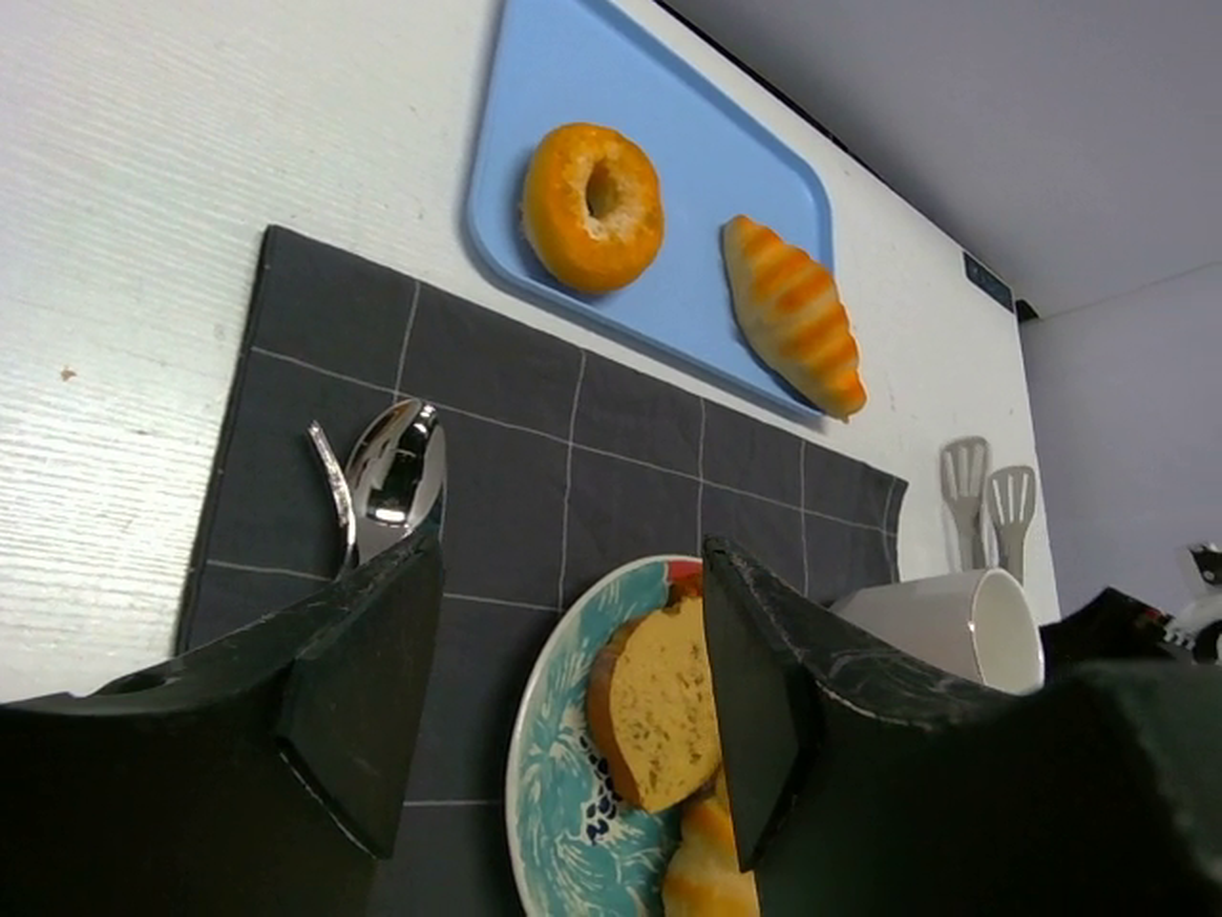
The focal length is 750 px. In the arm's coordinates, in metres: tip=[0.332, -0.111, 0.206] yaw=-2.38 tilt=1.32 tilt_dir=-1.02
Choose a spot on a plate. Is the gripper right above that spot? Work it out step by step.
Plate: pixel (587, 854)
Where the gripper would land: (273, 638)
Error right in the image ~ 0.148 m
Error up in the image ~ -0.084 m
Image right, in the arm's axes = (cos(yaw), sin(yaw)) = (cos(-2.38), sin(-2.38)) = (-0.724, -0.690)
Image up, in the arm's axes = (-sin(yaw), cos(yaw)) = (0.690, -0.724)
Move = error right * image right + error up * image up = 0.148 * (-0.724, -0.690) + (-0.084) * (0.690, -0.724) = (-0.165, -0.041) m
Goal = tip + move = (0.332, -0.111) + (-0.165, -0.041) = (0.167, -0.152) m
Length of the move = sqrt((-0.165)**2 + (-0.041)**2) = 0.170 m
Lined up (within 0.02 m)? 0.170 >= 0.02, so no
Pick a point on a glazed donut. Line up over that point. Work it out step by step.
Glazed donut: pixel (592, 201)
Where the gripper would land: (273, 638)
Error right in the image ~ 0.123 m
Error up in the image ~ 0.245 m
Image right, in the arm's axes = (cos(yaw), sin(yaw)) = (cos(-2.38), sin(-2.38)) = (-0.724, -0.690)
Image up, in the arm's axes = (-sin(yaw), cos(yaw)) = (0.690, -0.724)
Move = error right * image right + error up * image up = 0.123 * (-0.724, -0.690) + 0.245 * (0.690, -0.724) = (0.080, -0.262) m
Goal = tip + move = (0.332, -0.111) + (0.080, -0.262) = (0.412, -0.373) m
Length of the move = sqrt(0.080**2 + (-0.262)**2) = 0.274 m
Already lined up (within 0.02 m)? 0.274 >= 0.02, so no
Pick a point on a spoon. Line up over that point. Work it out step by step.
Spoon: pixel (388, 491)
Where the gripper would land: (273, 638)
Error right in the image ~ 0.031 m
Error up in the image ~ 0.060 m
Image right, in the arm's axes = (cos(yaw), sin(yaw)) = (cos(-2.38), sin(-2.38)) = (-0.724, -0.690)
Image up, in the arm's axes = (-sin(yaw), cos(yaw)) = (0.690, -0.724)
Move = error right * image right + error up * image up = 0.031 * (-0.724, -0.690) + 0.060 * (0.690, -0.724) = (0.019, -0.065) m
Goal = tip + move = (0.332, -0.111) + (0.019, -0.065) = (0.351, -0.176) m
Length of the move = sqrt(0.019**2 + (-0.065)**2) = 0.068 m
Already lined up (within 0.02 m)? 0.068 >= 0.02, so no
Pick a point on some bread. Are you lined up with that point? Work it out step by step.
Bread: pixel (791, 314)
Where the gripper would land: (273, 638)
Error right in the image ~ 0.271 m
Error up in the image ~ 0.224 m
Image right, in the arm's axes = (cos(yaw), sin(yaw)) = (cos(-2.38), sin(-2.38)) = (-0.724, -0.690)
Image up, in the arm's axes = (-sin(yaw), cos(yaw)) = (0.690, -0.724)
Move = error right * image right + error up * image up = 0.271 * (-0.724, -0.690) + 0.224 * (0.690, -0.724) = (-0.042, -0.349) m
Goal = tip + move = (0.332, -0.111) + (-0.042, -0.349) = (0.290, -0.460) m
Length of the move = sqrt((-0.042)**2 + (-0.349)**2) = 0.352 m
Lined up (within 0.02 m)? 0.352 >= 0.02, so no
